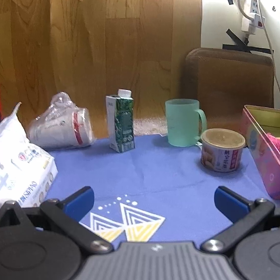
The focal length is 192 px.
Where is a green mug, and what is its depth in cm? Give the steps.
Position in the image: (183, 122)
Opposite edges: (167, 124), (206, 120)
Size in the image = √((206 − 167)² + (124 − 120)²) = 39 px
Real size ≈ 8.9 cm
Depth = focal length × real size / size in the image = 192 × 8.9 / 39 = 43.8 cm
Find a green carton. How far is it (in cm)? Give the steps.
Position in the image: (121, 121)
Opposite edges: (118, 89), (123, 152)
Size in the image = √((123 − 118)² + (152 − 89)²) = 63 px
Real size ≈ 13.6 cm
Depth = focal length × real size / size in the image = 192 × 13.6 / 63 = 41.4 cm
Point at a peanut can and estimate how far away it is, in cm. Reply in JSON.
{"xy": [222, 150], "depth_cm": 31.7}
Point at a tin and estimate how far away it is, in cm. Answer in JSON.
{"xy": [263, 170], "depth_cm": 30.9}
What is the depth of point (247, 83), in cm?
53.9
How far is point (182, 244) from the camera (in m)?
0.060
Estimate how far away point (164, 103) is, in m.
0.543
